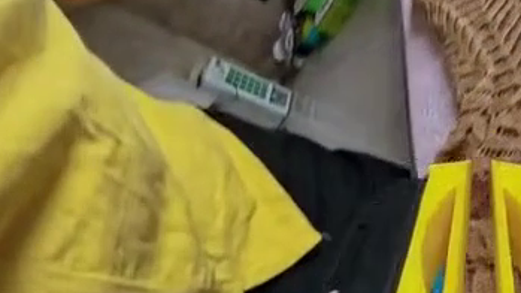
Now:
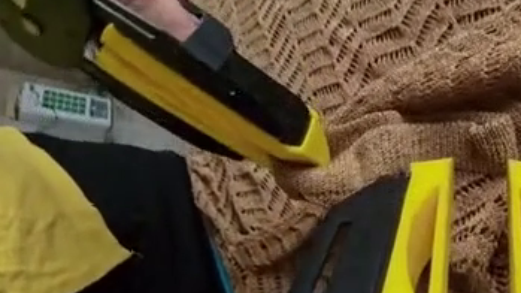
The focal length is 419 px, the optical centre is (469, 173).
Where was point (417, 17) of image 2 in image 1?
out of view
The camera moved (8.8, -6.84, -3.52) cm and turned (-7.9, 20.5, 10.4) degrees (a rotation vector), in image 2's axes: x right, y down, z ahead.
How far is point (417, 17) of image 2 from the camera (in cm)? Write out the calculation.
Same point in image 1: out of view, so can't triangulate
Estimated depth ~ 24.2 cm
